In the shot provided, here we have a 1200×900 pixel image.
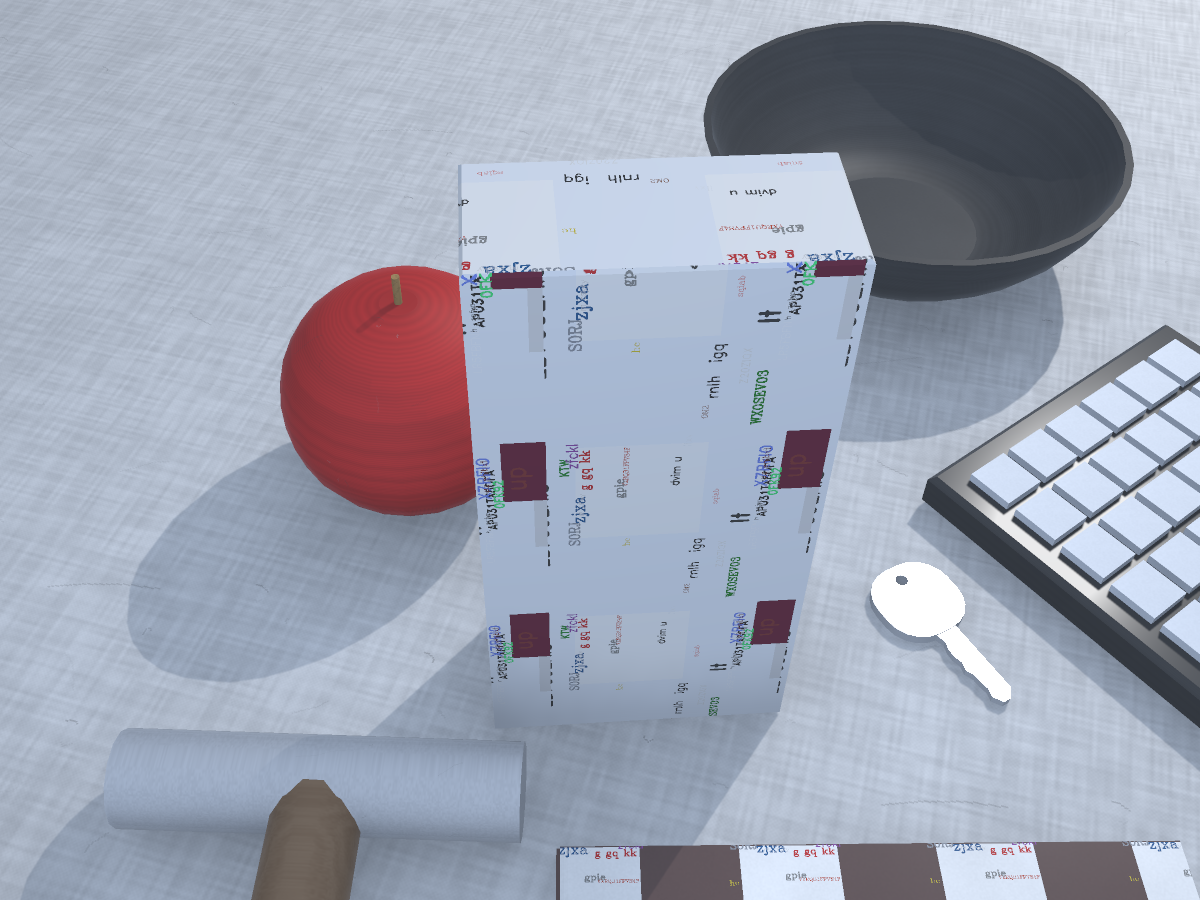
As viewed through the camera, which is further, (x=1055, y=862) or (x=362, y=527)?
(x=362, y=527)

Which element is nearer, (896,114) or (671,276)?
(671,276)

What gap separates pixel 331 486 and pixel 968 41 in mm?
339

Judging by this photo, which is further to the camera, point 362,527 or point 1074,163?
point 1074,163

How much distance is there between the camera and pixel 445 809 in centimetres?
35.0

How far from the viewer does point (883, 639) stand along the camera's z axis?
1.361 ft

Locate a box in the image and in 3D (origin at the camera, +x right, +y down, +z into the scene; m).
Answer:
(653,422), at (0.012, -0.006, 0.299)

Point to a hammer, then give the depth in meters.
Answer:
[315, 795], 0.348 meters

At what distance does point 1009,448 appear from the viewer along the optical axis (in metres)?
0.45

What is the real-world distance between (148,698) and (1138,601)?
30.1 cm

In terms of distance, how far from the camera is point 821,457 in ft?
1.03

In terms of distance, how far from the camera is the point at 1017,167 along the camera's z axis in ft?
1.83

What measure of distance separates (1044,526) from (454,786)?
0.676ft

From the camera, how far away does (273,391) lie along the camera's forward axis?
48.5 cm

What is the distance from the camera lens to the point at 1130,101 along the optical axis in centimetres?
62.5

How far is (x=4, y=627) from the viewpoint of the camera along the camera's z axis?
1.354ft

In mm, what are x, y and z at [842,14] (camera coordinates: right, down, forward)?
(123, -222, 675)

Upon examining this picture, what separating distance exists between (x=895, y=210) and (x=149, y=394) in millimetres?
308

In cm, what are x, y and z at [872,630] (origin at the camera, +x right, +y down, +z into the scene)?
(8.6, 5.7, 41.7)
